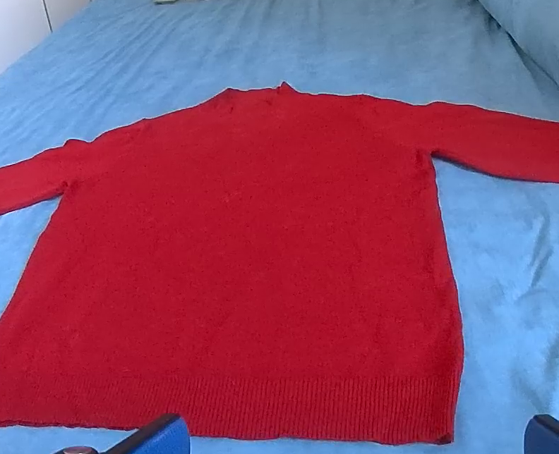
How much further from the camera does point x=440, y=5 appear to be than point x=198, y=158? I need it in mm. Point x=440, y=5 sits 542 millimetres further back.
distance camera point x=170, y=340
I need it in mm. I'd estimate 445 millimetres.
Measure the straight-line distance from point x=351, y=56 to point x=170, y=340. I need it in mm. ~711 millimetres
